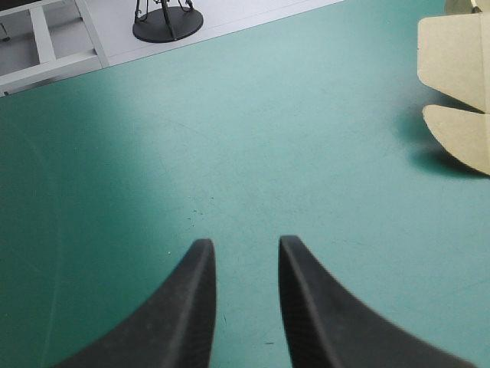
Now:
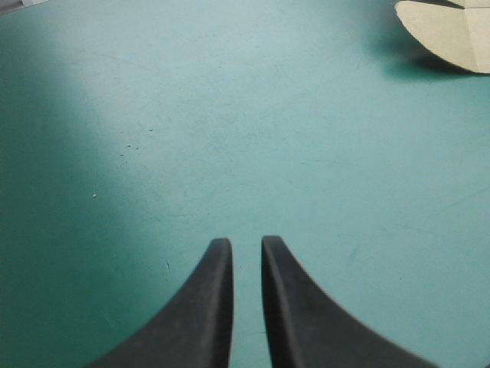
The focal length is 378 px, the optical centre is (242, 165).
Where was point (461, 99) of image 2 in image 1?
[470, 195]
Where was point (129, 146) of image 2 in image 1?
[195, 211]
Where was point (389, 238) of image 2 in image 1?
[397, 317]
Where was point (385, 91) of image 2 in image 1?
[407, 180]
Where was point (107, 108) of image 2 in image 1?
[177, 173]
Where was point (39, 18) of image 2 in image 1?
[120, 79]
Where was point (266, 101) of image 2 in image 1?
[306, 180]
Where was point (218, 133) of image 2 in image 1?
[266, 206]
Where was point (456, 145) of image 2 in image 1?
[461, 239]
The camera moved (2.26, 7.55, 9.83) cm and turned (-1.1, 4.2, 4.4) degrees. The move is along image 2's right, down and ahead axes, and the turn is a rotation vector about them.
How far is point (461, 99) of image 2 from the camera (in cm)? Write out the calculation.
In image 1: (470, 195)
Lens distortion: small
Without the rotation = (470, 195) rotated by (1.1, -4.2, -4.4) degrees = (435, 171)
Parallax in y = 171 - 99 = 72 px
Pixels from centre = 171 - 165 = 6 px
Depth = (focal length * move down - pixels from centre * move ahead) / parallax = (378 * 7.55 - 6 * 9.83) / 72 = (2853.9 - 58.98) / 72 = 2794.92 / 72 = 38.8 cm
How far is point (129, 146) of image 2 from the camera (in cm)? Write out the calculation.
In image 1: (195, 211)
Lens distortion: small
Without the rotation = (195, 211) rotated by (1.1, -4.2, -4.4) degrees = (170, 209)
Parallax in y = 209 - 146 = 63 px
Pixels from centre = 209 - 165 = 44 px
Depth = (focal length * move down - pixels from centre * move ahead) / parallax = (378 * 7.55 - 44 * 9.83) / 63 = (2853.9 - 432.52) / 63 = 2421.38 / 63 = 38.4 cm
